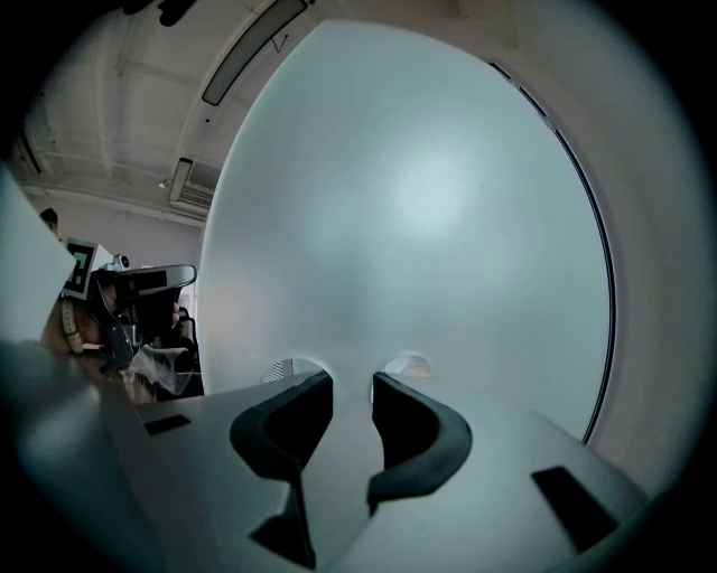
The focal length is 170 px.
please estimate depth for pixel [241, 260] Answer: 4.8 inches
